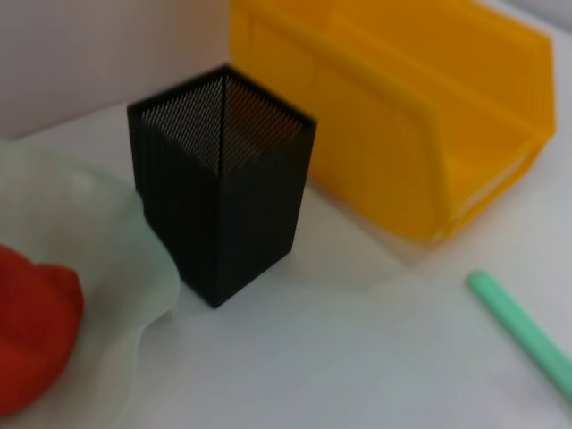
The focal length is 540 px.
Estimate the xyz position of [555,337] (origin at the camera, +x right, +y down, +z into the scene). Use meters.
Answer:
(0.172, 0.076, 0.345)

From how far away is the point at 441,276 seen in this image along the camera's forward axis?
36.7 centimetres

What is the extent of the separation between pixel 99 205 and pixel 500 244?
0.275 m

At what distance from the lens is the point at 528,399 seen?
31.1 cm

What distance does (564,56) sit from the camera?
0.602 m

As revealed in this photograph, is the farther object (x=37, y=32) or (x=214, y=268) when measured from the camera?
(x=37, y=32)

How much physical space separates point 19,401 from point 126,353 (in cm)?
5.5

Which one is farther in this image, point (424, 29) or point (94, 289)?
point (424, 29)

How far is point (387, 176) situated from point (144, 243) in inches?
6.20

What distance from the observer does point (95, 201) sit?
0.311 meters

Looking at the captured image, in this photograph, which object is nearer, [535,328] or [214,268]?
[214,268]

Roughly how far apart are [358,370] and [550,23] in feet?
1.847

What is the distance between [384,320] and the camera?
0.336 metres

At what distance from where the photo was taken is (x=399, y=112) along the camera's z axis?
314 mm

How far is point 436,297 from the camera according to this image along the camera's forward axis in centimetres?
35.4

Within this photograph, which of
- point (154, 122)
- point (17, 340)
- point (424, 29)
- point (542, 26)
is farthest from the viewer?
point (542, 26)

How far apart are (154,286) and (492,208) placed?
271mm

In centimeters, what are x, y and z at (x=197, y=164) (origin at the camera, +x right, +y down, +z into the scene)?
(-3.9, -2.5, 25.6)

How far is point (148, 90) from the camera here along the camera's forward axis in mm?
465

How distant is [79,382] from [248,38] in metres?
0.247

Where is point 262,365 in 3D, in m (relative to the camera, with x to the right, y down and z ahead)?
(-0.010, 0.083, 0.304)

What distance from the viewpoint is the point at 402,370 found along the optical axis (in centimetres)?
31.3

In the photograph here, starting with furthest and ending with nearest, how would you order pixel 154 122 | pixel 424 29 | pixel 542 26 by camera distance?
pixel 542 26, pixel 424 29, pixel 154 122
